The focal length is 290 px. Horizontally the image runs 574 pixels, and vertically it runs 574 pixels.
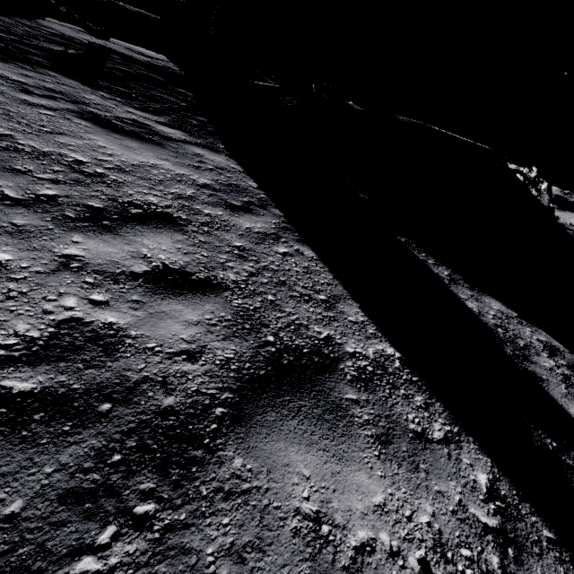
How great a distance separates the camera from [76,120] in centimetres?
444

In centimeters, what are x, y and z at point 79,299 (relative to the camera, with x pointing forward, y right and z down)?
(183, -133, 8)

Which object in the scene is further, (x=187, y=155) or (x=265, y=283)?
(x=187, y=155)

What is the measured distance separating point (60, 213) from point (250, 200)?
8.31 ft

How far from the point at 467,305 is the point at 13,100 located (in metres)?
7.38

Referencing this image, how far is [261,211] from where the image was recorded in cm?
426

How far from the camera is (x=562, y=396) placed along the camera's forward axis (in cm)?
325

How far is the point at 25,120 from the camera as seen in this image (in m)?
3.69

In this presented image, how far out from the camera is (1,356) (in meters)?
1.40

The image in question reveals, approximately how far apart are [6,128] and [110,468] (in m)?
4.16

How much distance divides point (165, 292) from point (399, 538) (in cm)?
205

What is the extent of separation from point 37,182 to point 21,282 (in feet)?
4.90

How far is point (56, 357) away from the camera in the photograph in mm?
1495

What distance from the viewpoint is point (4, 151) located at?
114 inches

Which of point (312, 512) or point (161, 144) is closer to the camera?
point (312, 512)

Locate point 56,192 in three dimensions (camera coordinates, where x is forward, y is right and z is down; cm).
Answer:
(268, -215, -88)

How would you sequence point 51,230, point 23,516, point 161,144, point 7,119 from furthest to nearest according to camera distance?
point 161,144 > point 7,119 > point 51,230 > point 23,516

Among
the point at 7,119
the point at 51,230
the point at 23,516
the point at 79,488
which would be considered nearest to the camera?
the point at 23,516

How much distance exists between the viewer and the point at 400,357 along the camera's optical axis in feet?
8.75

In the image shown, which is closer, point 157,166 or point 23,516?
point 23,516

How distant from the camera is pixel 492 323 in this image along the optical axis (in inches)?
167

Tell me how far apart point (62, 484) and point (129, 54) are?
618 inches

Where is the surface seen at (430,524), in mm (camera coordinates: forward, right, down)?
(1542, 769, 1275)
